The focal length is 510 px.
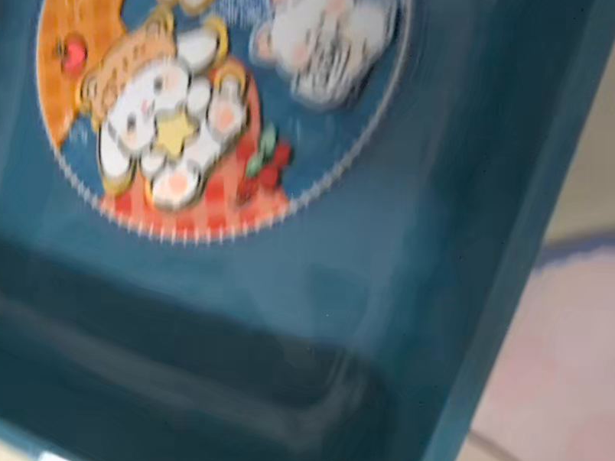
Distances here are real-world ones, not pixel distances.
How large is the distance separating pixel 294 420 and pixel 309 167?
101 mm

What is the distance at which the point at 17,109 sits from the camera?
0.800ft

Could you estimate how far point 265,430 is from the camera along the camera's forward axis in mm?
217

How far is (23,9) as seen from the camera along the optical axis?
0.247m

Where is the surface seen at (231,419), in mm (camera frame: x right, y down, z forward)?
(-33, 77, 218)

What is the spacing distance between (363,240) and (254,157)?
5.7cm

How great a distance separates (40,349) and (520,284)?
0.637 ft

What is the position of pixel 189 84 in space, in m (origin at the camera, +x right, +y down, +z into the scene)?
(-0.054, -0.061, 0.235)

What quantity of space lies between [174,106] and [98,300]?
91 millimetres

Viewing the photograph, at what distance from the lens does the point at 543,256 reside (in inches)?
9.09

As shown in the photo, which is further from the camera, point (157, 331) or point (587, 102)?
point (157, 331)

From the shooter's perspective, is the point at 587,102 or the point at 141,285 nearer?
the point at 587,102

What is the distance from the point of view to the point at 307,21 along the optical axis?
0.775 ft

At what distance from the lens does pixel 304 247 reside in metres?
0.229

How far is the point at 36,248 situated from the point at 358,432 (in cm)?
16.9

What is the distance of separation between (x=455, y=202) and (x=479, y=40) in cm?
6.0

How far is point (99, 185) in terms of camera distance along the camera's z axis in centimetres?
23.4

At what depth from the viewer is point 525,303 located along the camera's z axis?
0.229 meters

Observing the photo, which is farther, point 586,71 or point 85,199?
point 85,199

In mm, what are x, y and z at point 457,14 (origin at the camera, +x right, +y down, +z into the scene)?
(53, -76, 236)

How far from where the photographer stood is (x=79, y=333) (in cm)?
22.7
